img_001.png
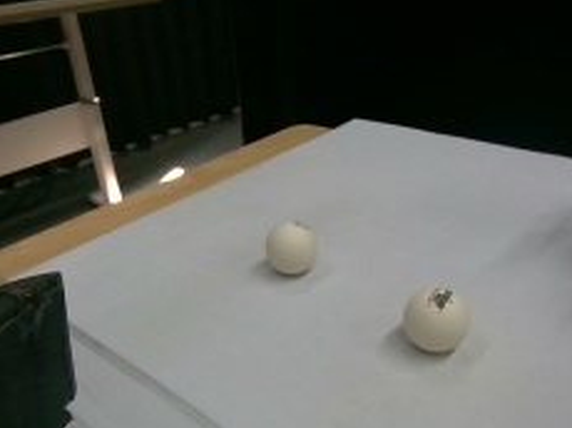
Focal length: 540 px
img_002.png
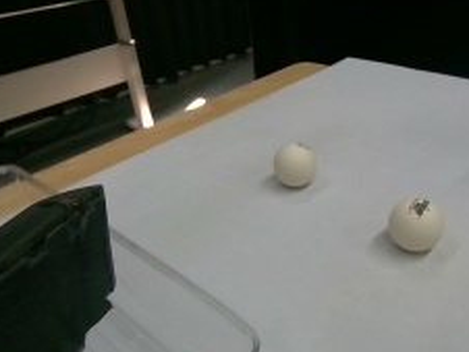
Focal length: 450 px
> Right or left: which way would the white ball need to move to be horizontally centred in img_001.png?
left
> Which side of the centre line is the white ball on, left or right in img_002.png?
right
